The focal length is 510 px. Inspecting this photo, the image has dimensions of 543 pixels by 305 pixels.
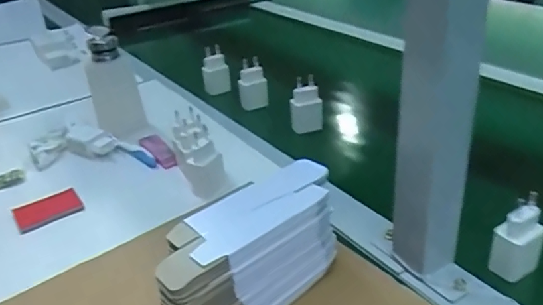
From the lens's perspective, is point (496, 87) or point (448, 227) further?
point (496, 87)

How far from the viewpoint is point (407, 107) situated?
0.398 meters

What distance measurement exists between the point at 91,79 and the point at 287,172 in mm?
435

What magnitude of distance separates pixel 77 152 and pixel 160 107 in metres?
0.316

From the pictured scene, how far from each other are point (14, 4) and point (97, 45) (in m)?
1.121

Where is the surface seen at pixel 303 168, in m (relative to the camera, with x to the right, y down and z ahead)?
(0.029, 0.015, 0.473)

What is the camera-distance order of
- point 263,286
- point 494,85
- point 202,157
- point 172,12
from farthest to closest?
point 172,12, point 494,85, point 202,157, point 263,286

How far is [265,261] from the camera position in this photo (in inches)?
15.64

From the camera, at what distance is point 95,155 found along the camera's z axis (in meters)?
0.683

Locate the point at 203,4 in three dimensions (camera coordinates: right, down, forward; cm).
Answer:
(-17.9, -38.9, 134.8)

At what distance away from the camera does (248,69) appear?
2.585ft

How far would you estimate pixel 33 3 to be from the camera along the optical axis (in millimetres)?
1468

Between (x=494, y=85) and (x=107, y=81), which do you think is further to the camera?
(x=107, y=81)

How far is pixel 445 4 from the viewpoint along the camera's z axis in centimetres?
35.1

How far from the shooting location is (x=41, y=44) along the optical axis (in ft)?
3.463

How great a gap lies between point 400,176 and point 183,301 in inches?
7.99

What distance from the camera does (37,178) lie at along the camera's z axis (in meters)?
0.676

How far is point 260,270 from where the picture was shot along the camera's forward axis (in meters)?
0.396

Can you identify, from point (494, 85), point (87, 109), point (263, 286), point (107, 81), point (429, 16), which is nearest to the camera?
point (429, 16)

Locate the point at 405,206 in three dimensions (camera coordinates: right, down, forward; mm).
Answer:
(115, 46, 437)

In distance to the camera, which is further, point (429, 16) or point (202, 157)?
point (202, 157)

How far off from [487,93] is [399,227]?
0.311 m

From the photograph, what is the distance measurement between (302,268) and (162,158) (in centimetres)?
29.0
